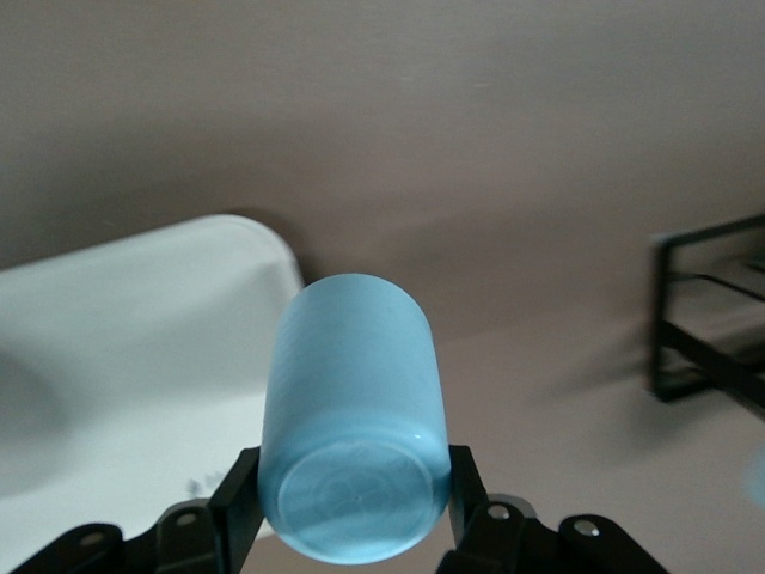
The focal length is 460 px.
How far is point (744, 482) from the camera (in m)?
0.427
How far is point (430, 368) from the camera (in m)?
0.164
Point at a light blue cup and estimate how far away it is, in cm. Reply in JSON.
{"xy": [354, 472], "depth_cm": 12.6}
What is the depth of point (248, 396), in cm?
28.8
